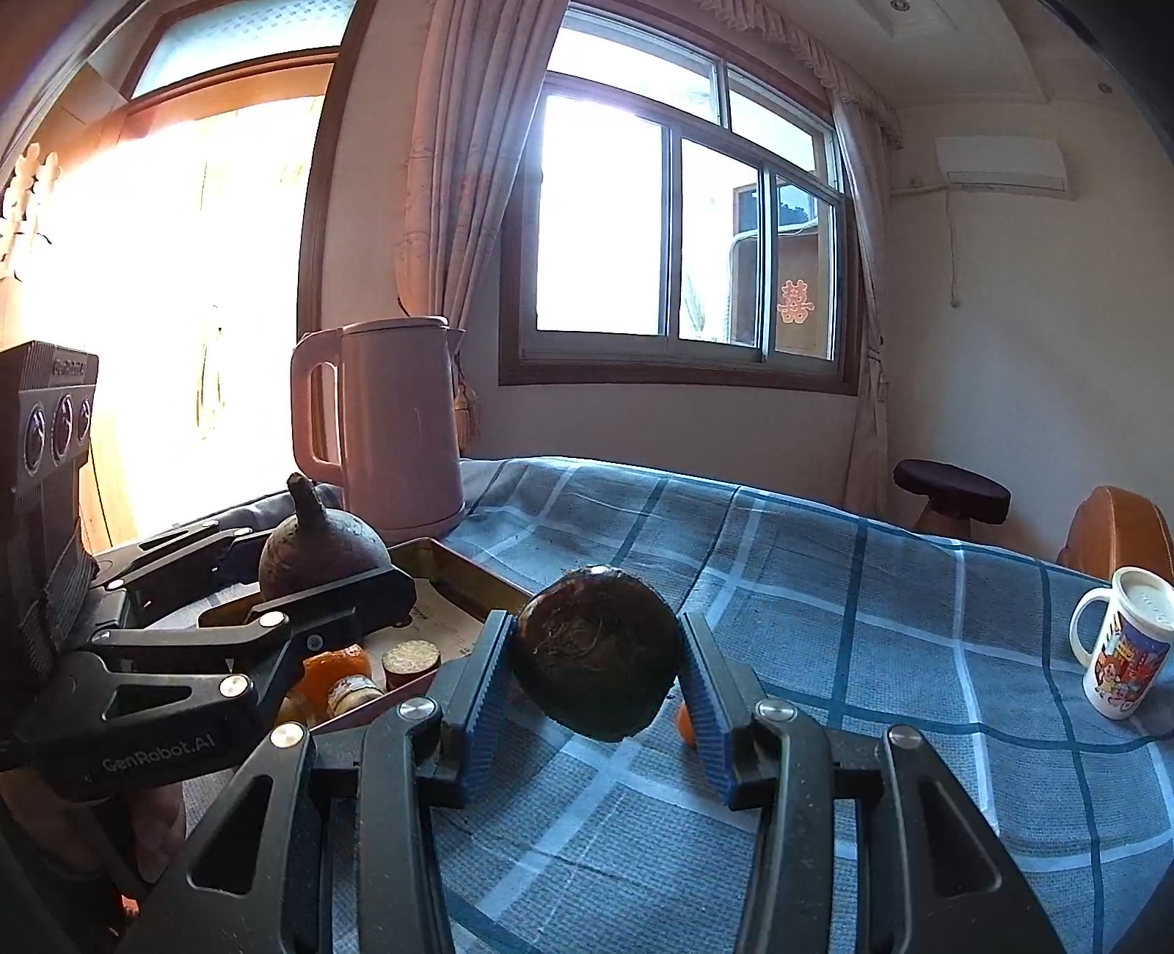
What depth direction, closer to the camera or farther from it, takes the pink kettle seen at x=397, y=472 to the dark brown round fruit seen at x=596, y=650?
Closer.

Looking at this image, is the dark brown round fruit seen at x=596, y=650 placed to the right or the left of the pink kettle seen at x=397, y=472?
Right.

Which way, up or down in the image, would the pink kettle seen at x=397, y=472 have to slide to end up at the dark brown round fruit seen at x=596, y=650?
Down.

Is the dark brown round fruit seen at x=596, y=650 too wide to fit between the fingers when they open to 3 centimetres? Write 1 for yes and 0 for no.
1

